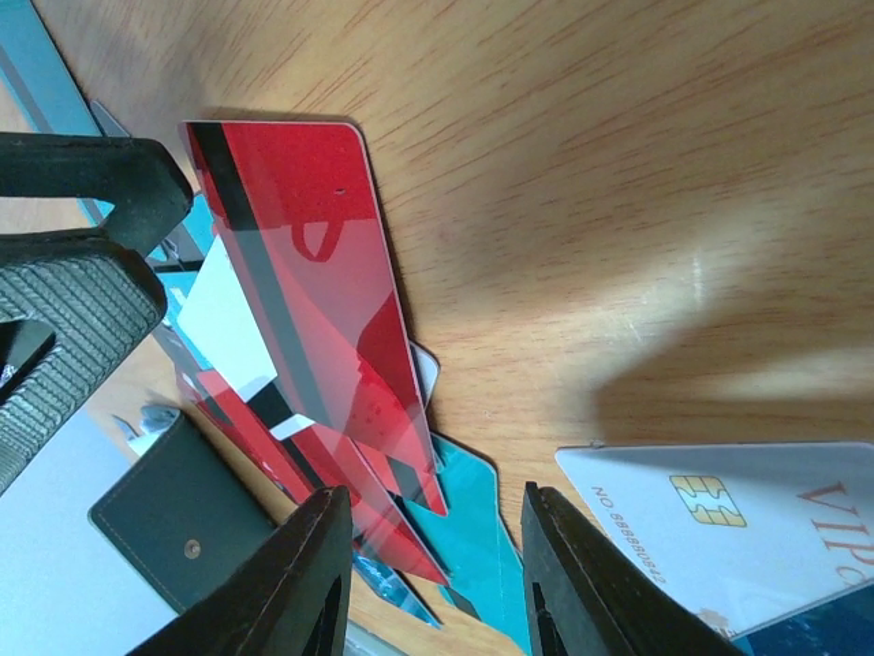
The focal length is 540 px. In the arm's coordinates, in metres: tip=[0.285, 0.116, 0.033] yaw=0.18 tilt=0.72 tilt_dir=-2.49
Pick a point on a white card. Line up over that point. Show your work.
White card: pixel (751, 532)
Where the gripper would land: (511, 424)
Offset right in the image: about 0.045 m
Offset up in the image: about 0.006 m (measured in the arm's xy plane; from this camera angle, the point appears below the landing spot)
Image right, in the arm's axes = (cos(yaw), sin(yaw)) = (cos(0.18), sin(0.18)) = (0.984, 0.179)
Image up, in the arm's axes = (-sin(yaw), cos(yaw)) = (-0.179, 0.984)
Move = offset right * image right + offset up * image up = 0.045 * (0.984, 0.179) + 0.006 * (-0.179, 0.984) = (0.043, 0.014) m
Goal = tip + move = (0.285, 0.116) + (0.043, 0.014) = (0.328, 0.130) m
Distance to move = sqrt(0.043^2 + 0.014^2) = 0.045 m
Already lined up (within 0.02 m)? 0.045 >= 0.02, so no
